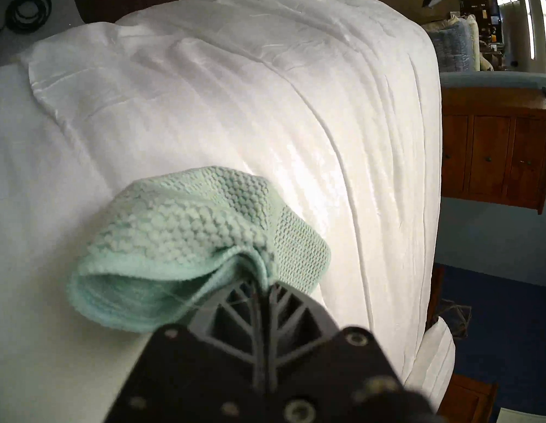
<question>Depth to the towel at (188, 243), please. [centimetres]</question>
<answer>11.2 centimetres</answer>
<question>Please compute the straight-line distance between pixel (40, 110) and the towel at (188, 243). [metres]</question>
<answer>0.165 metres</answer>
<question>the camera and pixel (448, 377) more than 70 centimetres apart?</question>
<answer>Yes</answer>
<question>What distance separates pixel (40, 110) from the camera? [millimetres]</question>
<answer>160 millimetres</answer>
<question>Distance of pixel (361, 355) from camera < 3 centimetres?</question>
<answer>No</answer>
